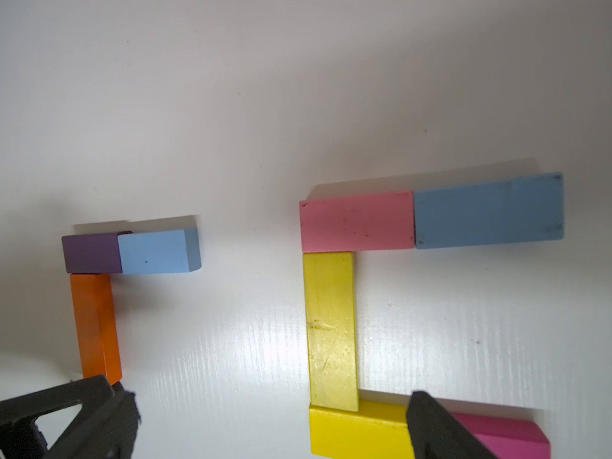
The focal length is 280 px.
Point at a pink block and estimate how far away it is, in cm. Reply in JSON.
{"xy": [356, 221], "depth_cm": 15.7}
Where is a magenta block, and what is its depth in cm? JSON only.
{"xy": [508, 443], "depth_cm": 14.6}
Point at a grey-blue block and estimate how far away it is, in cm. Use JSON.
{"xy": [489, 210], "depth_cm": 13.6}
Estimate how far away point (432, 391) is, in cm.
16.8
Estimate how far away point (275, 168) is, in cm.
18.3
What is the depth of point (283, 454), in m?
0.201
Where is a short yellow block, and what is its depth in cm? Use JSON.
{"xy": [358, 435], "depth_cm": 17.0}
